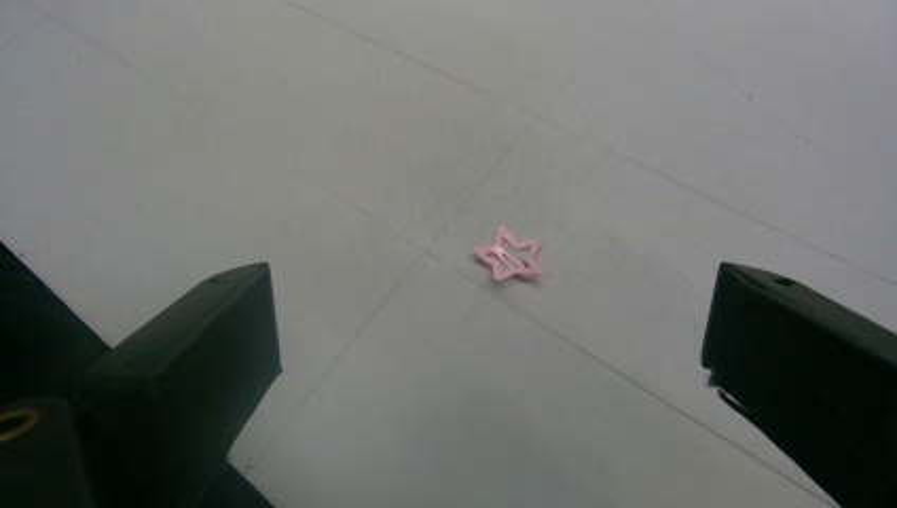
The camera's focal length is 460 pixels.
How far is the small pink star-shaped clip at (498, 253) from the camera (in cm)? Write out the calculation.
True size ~ 2.6 cm
Edge pixels: (477, 255), (538, 251)
Apparent size = sqrt((538 - 477)**2 + (255 - 251)**2) = 61 px
Distance from the camera = focal length * true size / apparent size = 460 * 2.6 / 61 = 19.6 cm
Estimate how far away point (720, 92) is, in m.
0.235
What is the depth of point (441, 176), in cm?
21.9
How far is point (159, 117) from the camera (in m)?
0.248
